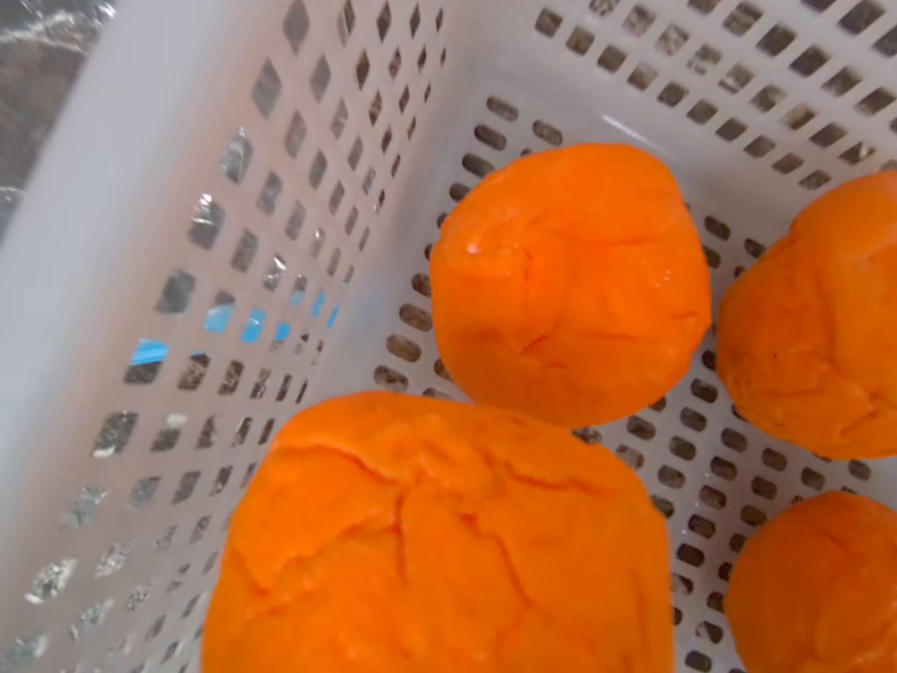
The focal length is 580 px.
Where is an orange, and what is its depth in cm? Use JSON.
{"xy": [570, 275], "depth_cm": 12.5}
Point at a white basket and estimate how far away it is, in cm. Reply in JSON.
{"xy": [806, 16], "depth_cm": 13.7}
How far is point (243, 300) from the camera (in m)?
0.104
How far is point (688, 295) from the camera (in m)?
0.131
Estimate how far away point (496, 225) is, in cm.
12.6
